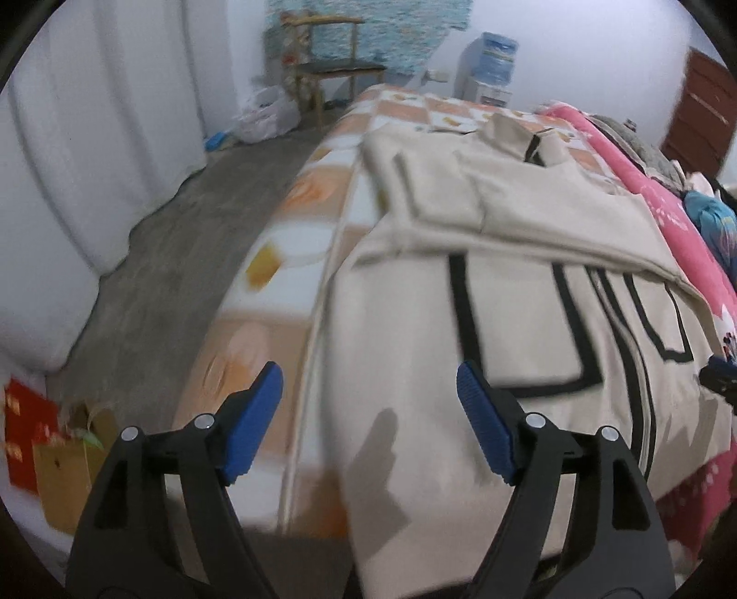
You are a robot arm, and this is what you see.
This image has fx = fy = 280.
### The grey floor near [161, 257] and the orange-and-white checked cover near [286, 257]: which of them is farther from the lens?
The farther one is the grey floor.

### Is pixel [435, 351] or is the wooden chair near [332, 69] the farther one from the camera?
The wooden chair near [332, 69] lies farther out.

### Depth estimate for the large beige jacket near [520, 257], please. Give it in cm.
Its depth is about 22.4 centimeters.

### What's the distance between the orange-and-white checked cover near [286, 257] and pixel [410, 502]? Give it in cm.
About 19.1 centimeters.

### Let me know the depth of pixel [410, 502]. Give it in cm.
The camera is 12.4 centimeters from pixel [410, 502].

